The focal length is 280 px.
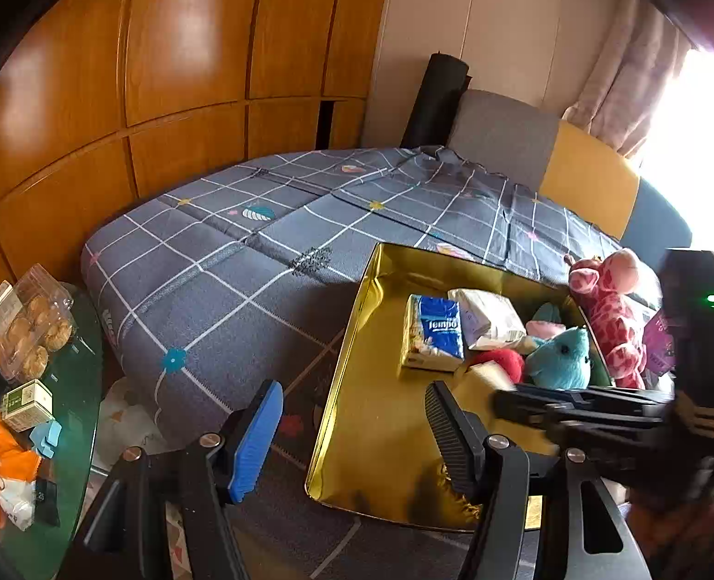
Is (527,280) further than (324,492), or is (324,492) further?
(527,280)

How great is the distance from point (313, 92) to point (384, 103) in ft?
1.474

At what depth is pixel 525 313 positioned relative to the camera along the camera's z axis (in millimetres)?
326

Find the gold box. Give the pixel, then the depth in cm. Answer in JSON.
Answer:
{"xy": [355, 449], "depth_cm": 18.6}

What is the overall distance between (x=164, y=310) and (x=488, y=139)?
3.487 feet

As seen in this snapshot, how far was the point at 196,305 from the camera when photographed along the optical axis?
0.269 meters

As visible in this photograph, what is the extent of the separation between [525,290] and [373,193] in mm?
351

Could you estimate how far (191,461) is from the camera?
0.058 meters

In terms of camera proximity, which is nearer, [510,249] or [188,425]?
[188,425]

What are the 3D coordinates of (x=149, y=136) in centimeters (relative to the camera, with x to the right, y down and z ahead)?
(-48.6, -37.8, 46.2)

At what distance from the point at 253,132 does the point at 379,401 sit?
2.856 ft

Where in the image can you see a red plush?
[503, 361]

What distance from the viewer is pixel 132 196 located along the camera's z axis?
495mm

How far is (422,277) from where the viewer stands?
33.9cm

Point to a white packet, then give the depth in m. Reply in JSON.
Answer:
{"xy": [489, 320], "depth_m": 0.259}

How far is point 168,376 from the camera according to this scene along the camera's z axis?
0.206m

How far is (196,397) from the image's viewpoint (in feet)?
0.640

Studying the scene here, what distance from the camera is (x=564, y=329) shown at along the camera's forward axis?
0.872ft

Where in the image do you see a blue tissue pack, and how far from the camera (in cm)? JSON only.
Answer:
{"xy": [434, 331], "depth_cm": 24.8}

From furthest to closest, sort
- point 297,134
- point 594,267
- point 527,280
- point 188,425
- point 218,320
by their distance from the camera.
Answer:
1. point 297,134
2. point 594,267
3. point 527,280
4. point 218,320
5. point 188,425

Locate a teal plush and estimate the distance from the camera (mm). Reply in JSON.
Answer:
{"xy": [560, 359], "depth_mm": 207}

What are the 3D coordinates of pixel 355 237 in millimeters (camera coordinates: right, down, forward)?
(-2, -78, 414)

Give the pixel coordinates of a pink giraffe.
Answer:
(613, 311)
